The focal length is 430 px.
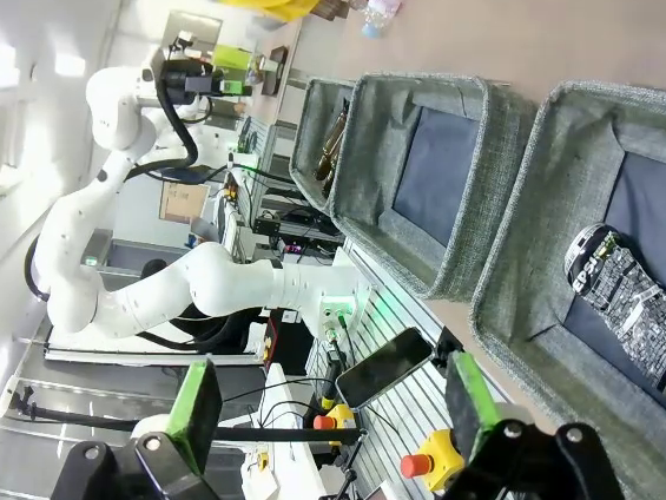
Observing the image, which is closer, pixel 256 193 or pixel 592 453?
pixel 592 453

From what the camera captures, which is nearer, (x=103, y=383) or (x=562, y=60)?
(x=562, y=60)

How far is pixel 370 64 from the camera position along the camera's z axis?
0.805 m

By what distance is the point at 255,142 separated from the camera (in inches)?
95.62

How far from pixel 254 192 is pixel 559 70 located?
2052 mm

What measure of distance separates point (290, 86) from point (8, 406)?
202.6 cm

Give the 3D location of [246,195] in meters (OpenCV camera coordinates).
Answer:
(-0.485, -0.311, 2.377)

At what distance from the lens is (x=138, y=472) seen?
8.8 cm

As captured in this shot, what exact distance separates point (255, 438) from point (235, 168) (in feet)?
6.610

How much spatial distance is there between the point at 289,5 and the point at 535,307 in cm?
213.5

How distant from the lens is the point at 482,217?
37.3cm

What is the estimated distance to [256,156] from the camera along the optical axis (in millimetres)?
2343

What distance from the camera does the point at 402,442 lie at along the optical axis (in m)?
0.764

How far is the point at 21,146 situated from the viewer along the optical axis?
269.3 cm

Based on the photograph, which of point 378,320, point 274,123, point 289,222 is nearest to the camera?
point 378,320

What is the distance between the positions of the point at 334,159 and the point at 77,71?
407.1 cm

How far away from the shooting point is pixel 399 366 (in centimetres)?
64.6

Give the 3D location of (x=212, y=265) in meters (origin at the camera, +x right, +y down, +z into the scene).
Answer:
(-0.258, 0.034, 0.897)

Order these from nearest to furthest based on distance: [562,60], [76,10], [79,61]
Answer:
1. [562,60]
2. [76,10]
3. [79,61]

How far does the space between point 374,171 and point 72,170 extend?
4.505 metres

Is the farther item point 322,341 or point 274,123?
point 274,123

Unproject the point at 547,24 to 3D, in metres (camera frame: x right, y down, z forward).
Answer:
(0.236, -0.247, 0.382)

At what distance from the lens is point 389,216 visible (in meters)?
0.632
